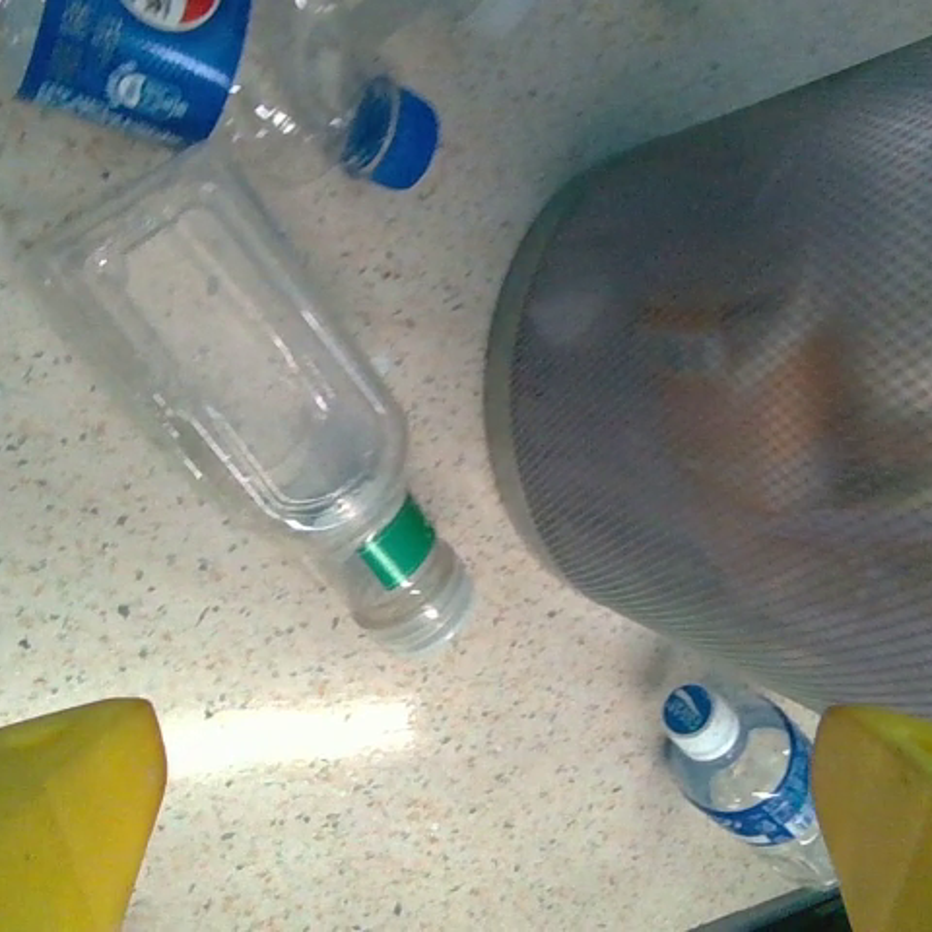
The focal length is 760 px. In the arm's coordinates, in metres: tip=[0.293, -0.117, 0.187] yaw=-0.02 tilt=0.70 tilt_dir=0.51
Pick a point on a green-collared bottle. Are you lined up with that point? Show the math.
Green-collared bottle: pixel (241, 389)
Spot straight below the gripper: (153, 509)
Offset right in the image ≈ 0.011 m
Offset up in the image ≈ 0.039 m
Image right, in the arm's axes = (cos(yaw), sin(yaw)) = (cos(-0.02), sin(-0.02)) = (1.000, -0.020)
Image up, in the arm's axes = (-sin(yaw), cos(yaw)) = (0.020, 1.000)
Move = offset right * image right + offset up * image up = 0.011 * (1.000, -0.020) + 0.039 * (0.020, 1.000) = (0.012, 0.039) m
Goal = tip + move = (0.293, -0.117) + (0.012, 0.039) = (0.305, -0.078) m
Length of the move = sqrt(0.012^2 + 0.039^2) = 0.041 m
Lined up (within 0.02 m)? 0.041 >= 0.02, so no
